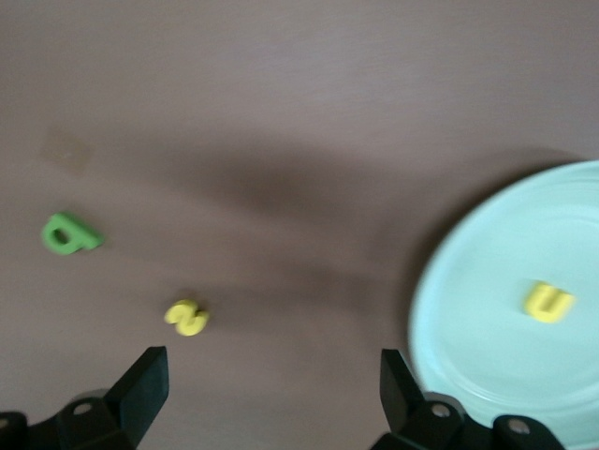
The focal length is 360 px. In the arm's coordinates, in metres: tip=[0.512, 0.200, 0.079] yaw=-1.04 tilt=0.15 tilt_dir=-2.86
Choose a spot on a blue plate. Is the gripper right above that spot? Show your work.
Blue plate: at (481, 352)
Spot straight below the gripper: (289, 282)
Gap right in the picture ≈ 0.133 m
Gap up in the picture ≈ -0.050 m
Picture right, in the arm's axes = (cos(yaw), sin(yaw)) = (cos(-1.04), sin(-1.04)) = (0.506, -0.862)
Picture up, in the arm's axes = (-sin(yaw), cos(yaw)) = (0.862, 0.506)
Move = gap right · picture right + gap up · picture up = 0.133 · (0.506, -0.862) + (-0.050) · (0.862, 0.506) = (0.024, -0.140) m
New position = tip + move = (0.512, 0.200) + (0.024, -0.140) = (0.536, 0.060) m
Length of the move = √(0.024² + (-0.140)²) = 0.142 m
Lined up (within 0.02 m)? 0.142 ≥ 0.02, so no
